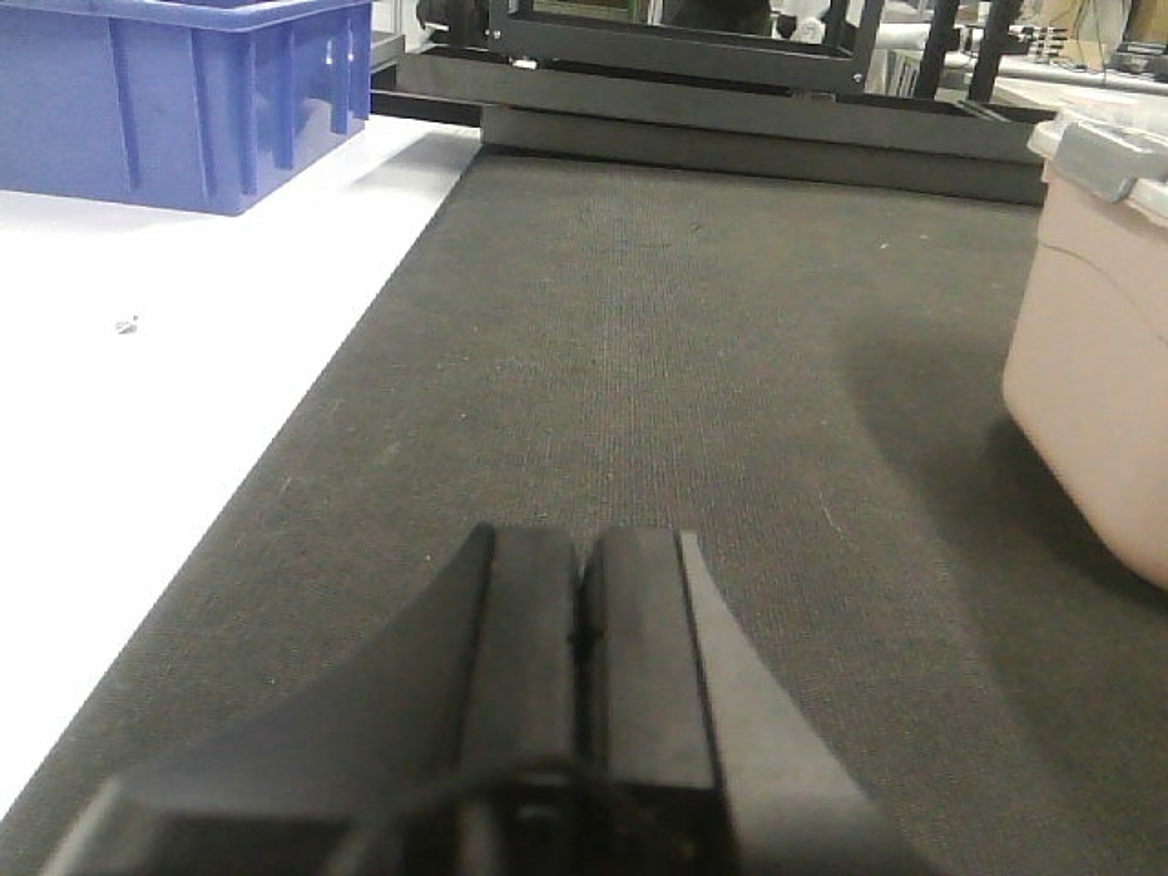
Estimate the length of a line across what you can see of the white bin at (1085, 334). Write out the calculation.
Real span ≈ 17.3 cm
Edges: (1085, 117), (1085, 515)
Span in the image = 515 - 117 = 398 px
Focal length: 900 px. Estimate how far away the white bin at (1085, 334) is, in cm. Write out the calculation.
Distance from the camera = focal length * real span / span in the image = 900 * 17.3 / 398 = 39.1 cm
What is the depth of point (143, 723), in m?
0.26
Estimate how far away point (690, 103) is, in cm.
92.3
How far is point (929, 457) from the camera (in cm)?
43.8
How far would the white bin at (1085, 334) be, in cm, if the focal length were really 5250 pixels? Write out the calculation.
Distance from the camera = focal length * real span / span in the image = 5250 * 17.3 / 398 = 228.2 cm
